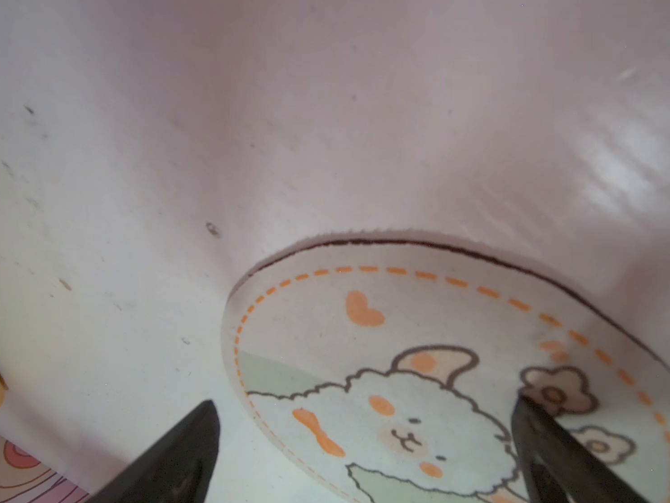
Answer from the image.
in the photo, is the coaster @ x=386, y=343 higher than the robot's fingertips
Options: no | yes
yes
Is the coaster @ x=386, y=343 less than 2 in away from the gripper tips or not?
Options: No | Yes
Yes
